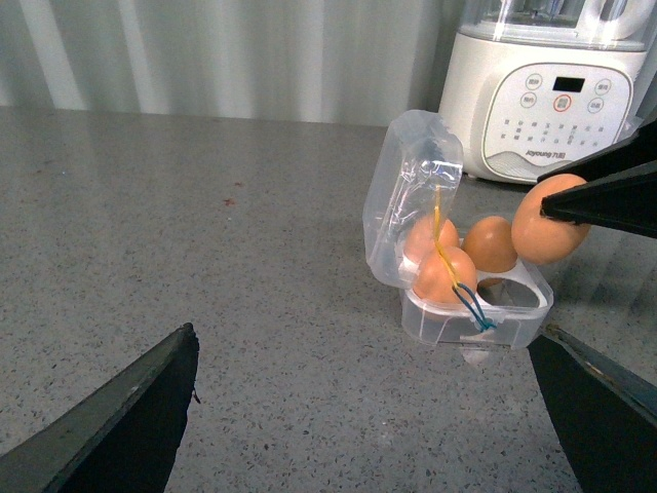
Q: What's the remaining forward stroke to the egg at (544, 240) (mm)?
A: The remaining forward travel before the fingers are even with the egg at (544, 240) is 130 mm.
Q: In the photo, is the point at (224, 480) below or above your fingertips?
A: In the photo, the point at (224, 480) is below the fingertips.
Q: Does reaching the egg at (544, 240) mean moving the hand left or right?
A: Relative to the gripper, the egg at (544, 240) is on the right.
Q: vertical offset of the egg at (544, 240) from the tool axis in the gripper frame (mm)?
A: The up/down move of the end effector in its own frame that lines it up with the egg at (544, 240) is 43 mm down.
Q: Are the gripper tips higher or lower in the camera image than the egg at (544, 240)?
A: The gripper tips are lower in the camera image.
